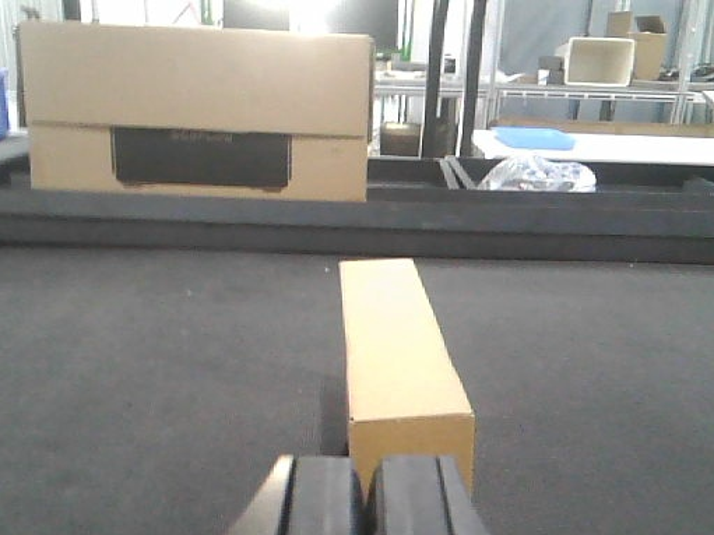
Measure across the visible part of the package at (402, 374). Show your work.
Actual span ≈ 5.5 cm
Edges: (346, 377), (456, 372)
Span in the image = √((456 - 346)² + (377 - 372)²) = 110 px
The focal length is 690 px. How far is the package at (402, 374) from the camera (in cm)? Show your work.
Distance from the camera = focal length · actual span / span in the image = 690 · 5.5 / 110 = 34.5 cm
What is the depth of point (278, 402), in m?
0.603
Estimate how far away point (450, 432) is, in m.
0.309
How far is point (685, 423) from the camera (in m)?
0.594
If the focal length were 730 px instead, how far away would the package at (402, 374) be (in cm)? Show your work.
Distance from the camera = focal length · actual span / span in the image = 730 · 5.5 / 110 = 36.5 cm
